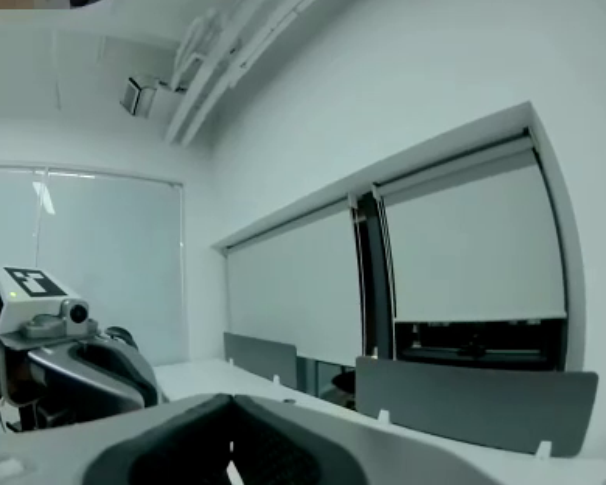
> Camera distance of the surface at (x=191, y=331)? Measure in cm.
~170.2 cm
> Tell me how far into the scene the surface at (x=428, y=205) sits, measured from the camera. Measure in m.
~1.047 m
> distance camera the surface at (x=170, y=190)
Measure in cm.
~185.7 cm
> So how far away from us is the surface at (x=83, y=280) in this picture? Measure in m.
~1.174 m
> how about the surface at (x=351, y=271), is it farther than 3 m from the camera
Nope
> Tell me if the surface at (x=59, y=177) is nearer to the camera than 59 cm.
Nope
